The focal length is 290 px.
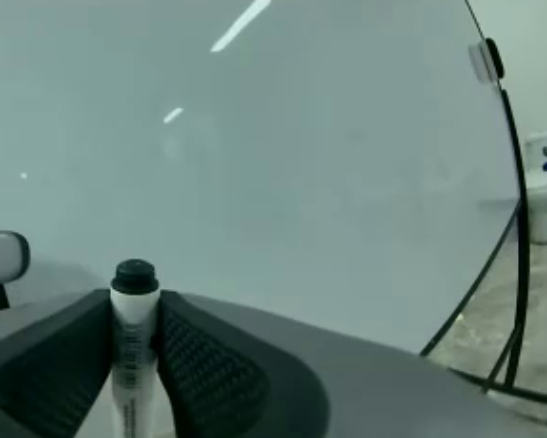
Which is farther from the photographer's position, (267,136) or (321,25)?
(321,25)

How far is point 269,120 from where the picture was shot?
27.0cm

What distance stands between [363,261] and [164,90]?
28.1 cm

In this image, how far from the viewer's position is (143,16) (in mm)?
189

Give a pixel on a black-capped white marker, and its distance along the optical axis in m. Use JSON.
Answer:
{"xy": [130, 402], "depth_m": 0.109}

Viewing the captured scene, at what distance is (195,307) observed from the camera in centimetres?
9.7

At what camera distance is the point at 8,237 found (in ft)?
0.30

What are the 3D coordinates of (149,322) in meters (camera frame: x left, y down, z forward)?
(0.042, 0.040, 0.100)

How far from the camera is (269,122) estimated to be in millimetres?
270

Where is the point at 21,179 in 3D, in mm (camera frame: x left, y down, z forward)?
(166, -19, 144)

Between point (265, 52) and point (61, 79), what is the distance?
0.20 m

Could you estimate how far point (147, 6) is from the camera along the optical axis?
0.626ft

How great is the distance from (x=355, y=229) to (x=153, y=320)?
0.28 metres

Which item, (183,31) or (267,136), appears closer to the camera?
(183,31)

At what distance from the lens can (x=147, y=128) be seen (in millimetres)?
199

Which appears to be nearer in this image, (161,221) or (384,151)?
(161,221)

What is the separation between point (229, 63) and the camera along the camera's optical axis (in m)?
0.24

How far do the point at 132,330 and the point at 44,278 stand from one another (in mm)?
120
